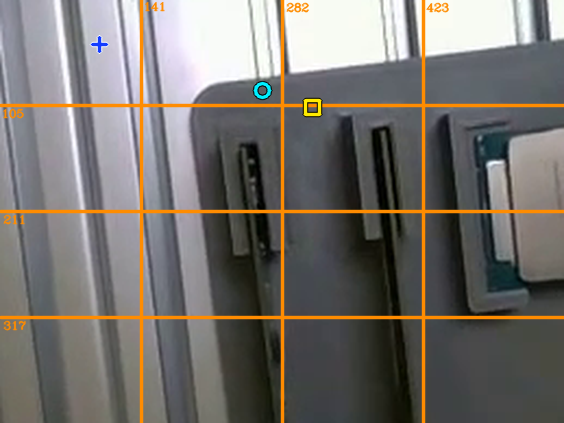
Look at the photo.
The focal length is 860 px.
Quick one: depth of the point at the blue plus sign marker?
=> Somewhere near 10.4 inches.
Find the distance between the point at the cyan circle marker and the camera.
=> 10.1 inches from the camera.
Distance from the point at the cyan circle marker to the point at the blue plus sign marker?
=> That's roughly 2.1 inches.
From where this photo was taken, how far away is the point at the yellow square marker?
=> The depth is 10.2 inches.
